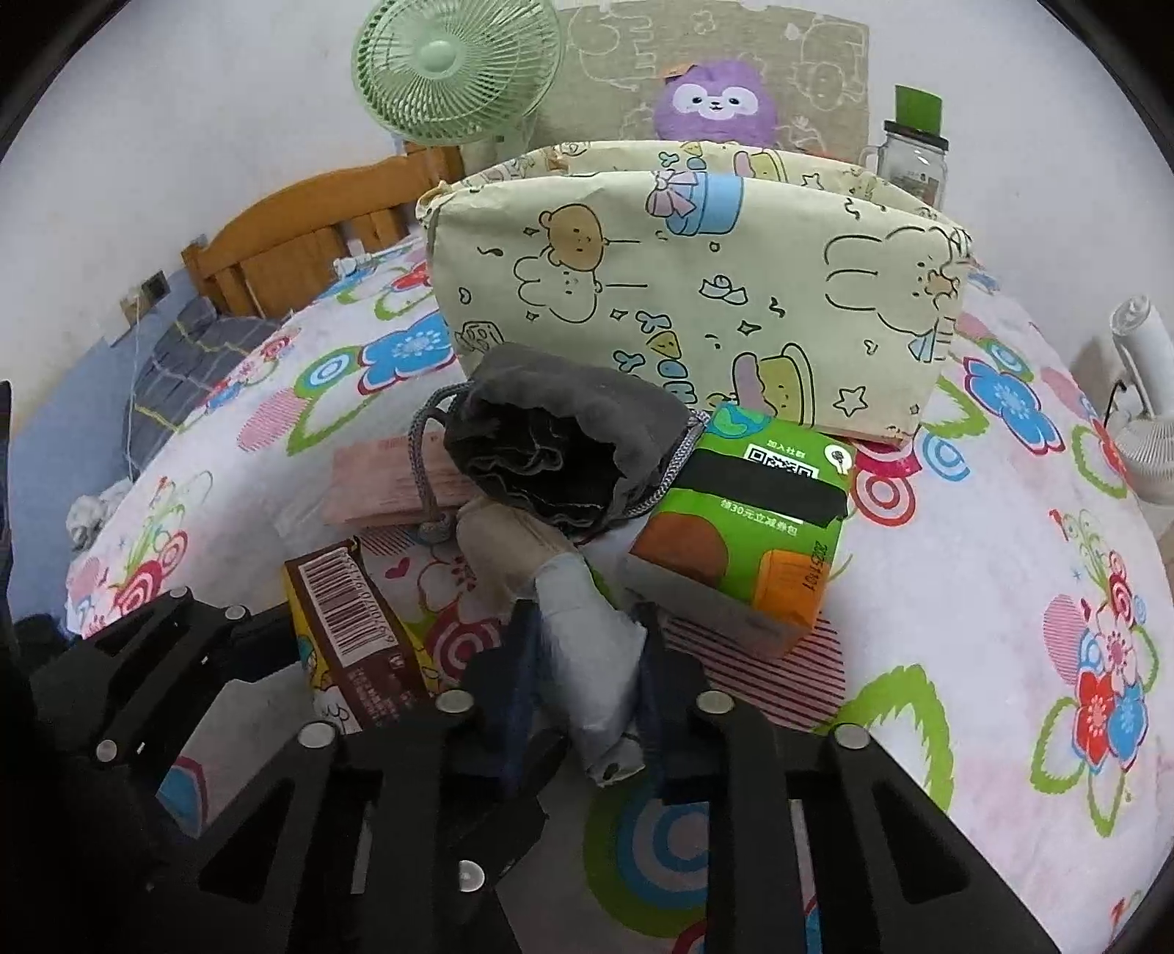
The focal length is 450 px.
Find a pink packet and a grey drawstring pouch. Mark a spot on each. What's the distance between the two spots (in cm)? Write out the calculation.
Pink packet: at (373, 488), depth: about 15.3 cm
Grey drawstring pouch: at (577, 445), depth: about 12.8 cm
Difference in the image plane: about 7.6 cm
Depth difference = 15.3 - 12.8 = 2.5 cm
Distance = sqrt(difference in the image plane^2 + depth difference^2) = sqrt(7.6^2 + 2.5^2) = 8.0 cm
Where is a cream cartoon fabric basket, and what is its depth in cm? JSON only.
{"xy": [792, 286], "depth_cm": 11.9}
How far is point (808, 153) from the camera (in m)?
0.376
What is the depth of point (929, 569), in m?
0.124
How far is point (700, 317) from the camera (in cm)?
13.9
